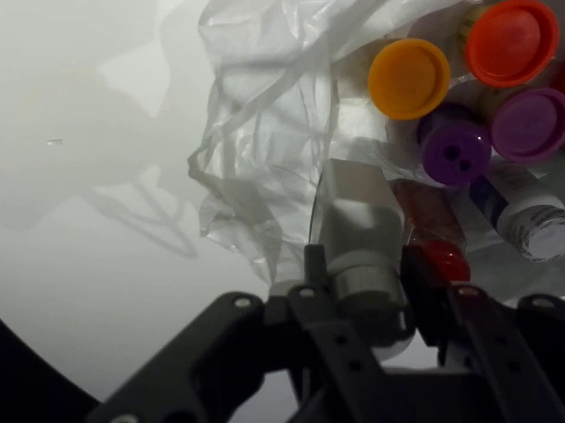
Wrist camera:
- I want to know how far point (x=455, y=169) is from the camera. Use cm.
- ~29.9 cm
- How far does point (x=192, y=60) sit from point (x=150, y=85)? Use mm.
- ~42 mm
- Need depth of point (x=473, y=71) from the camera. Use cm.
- ~27.0 cm
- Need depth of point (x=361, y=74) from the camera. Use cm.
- ~31.7 cm
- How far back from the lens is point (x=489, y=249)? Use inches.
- ~13.9 in
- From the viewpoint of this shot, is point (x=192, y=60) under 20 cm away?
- Nope
